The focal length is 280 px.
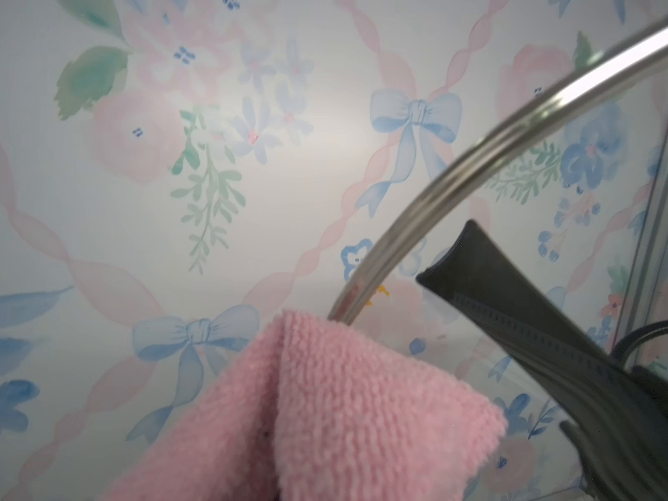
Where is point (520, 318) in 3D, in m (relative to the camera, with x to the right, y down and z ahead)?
(0.089, 0.031, 0.133)

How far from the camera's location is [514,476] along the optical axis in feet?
1.860

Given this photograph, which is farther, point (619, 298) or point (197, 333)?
point (619, 298)

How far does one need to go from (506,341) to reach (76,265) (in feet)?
1.309

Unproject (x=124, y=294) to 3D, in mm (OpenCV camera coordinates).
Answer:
(-240, 47, 319)

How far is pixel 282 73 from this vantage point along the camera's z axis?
13.36 inches

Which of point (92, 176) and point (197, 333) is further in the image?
point (197, 333)

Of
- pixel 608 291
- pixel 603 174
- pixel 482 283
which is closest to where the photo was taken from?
pixel 482 283

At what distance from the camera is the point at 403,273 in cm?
42.9

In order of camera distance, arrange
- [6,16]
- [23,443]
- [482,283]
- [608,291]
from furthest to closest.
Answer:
[608,291] > [23,443] > [6,16] > [482,283]

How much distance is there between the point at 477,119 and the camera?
0.427m

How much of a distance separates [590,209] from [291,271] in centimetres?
56.3

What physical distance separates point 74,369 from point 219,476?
1.226 ft

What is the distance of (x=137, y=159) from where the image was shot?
0.306 meters

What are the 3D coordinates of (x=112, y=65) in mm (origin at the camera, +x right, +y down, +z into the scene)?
(-227, -177, 289)

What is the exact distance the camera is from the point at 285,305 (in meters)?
0.379

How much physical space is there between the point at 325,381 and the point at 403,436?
18mm

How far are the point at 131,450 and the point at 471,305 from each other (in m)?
0.430

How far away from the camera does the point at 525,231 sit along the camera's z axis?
48.6 centimetres

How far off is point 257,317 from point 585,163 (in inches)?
23.96

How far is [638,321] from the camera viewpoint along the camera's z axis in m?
0.569

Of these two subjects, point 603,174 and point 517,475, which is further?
point 517,475

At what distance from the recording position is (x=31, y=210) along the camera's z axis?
0.931 ft
